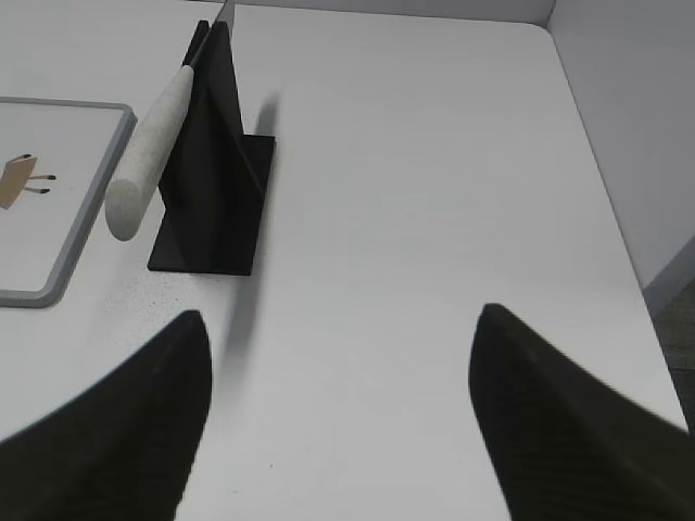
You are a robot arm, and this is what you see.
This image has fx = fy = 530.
the black stand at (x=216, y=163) offset left or right of the fingertips:
left by 3.5 inches
the white-handled knife left/right of gripper:
left
fingers to the black stand forward along the approach axis:
11.3 inches
